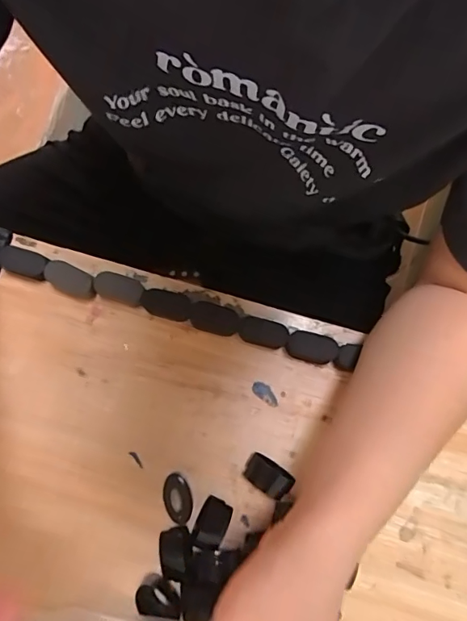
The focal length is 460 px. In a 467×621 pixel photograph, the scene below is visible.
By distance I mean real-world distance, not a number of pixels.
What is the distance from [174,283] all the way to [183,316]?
1.07 inches

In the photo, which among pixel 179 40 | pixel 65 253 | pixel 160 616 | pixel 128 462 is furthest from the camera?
pixel 65 253

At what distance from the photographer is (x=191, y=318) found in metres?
0.36

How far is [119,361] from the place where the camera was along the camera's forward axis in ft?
1.14

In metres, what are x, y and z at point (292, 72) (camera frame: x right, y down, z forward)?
(0.028, -0.114, 0.221)

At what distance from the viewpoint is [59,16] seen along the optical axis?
23.4 cm

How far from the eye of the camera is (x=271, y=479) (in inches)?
12.94

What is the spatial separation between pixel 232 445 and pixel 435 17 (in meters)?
0.28

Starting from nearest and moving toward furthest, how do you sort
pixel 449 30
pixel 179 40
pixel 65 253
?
pixel 449 30, pixel 179 40, pixel 65 253

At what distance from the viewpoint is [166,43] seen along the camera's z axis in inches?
9.51

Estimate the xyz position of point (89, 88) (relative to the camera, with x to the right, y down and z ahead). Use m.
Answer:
(-0.089, -0.137, 0.285)

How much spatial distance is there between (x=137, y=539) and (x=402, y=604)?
0.19 metres

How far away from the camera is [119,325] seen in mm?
352

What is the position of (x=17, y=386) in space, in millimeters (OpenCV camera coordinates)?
(-158, 56, 338)

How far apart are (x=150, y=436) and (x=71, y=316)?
110mm

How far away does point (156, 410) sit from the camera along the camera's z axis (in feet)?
1.12

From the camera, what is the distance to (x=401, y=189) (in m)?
0.29

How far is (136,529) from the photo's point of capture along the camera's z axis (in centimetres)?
32.1

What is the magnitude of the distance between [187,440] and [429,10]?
0.29 metres

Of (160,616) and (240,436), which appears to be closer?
(160,616)

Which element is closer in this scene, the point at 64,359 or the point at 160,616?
the point at 160,616

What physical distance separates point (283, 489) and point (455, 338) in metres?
0.15

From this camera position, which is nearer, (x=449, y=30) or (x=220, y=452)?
(x=449, y=30)
